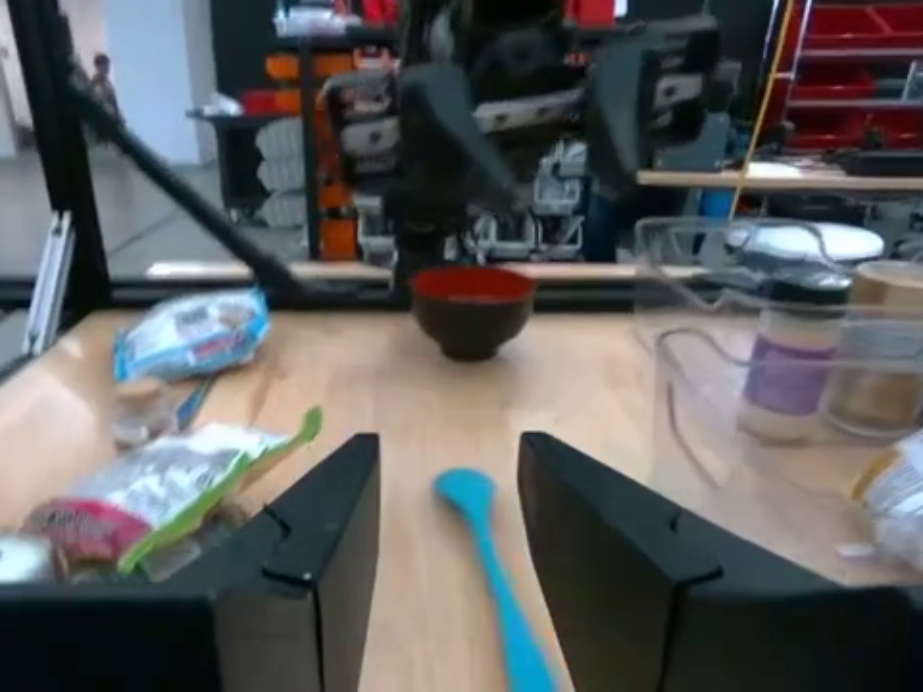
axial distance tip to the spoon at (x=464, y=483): 0.228 meters
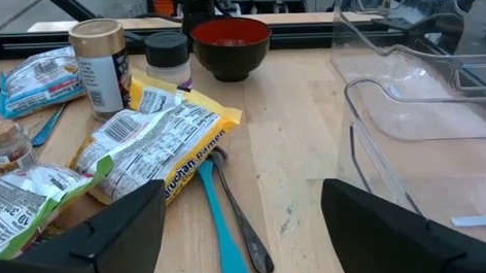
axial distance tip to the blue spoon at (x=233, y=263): 0.107 meters
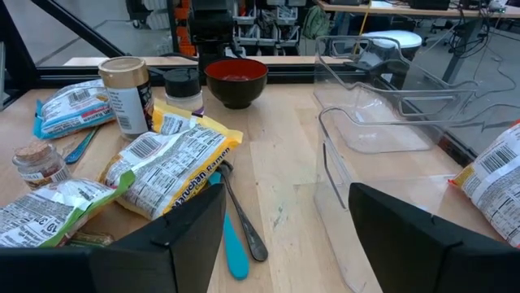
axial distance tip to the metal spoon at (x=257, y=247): 0.114 meters
